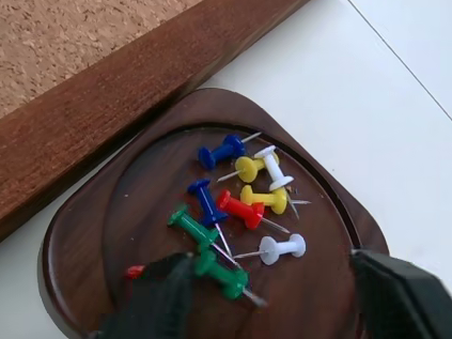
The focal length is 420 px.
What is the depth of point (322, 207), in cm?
17.7
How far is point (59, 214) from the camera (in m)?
0.110
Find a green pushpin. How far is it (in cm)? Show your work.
Location: (233, 280)
Edges: (224, 295), (240, 268)
Apparent span = sqrt((240 - 224)^2 + (295 - 268)^2) = 31 px
True span ≈ 1.1 cm
Depth = focal length * true span / apparent span = 420 * 1.1 / 31 = 14.9 cm
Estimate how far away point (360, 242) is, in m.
0.178
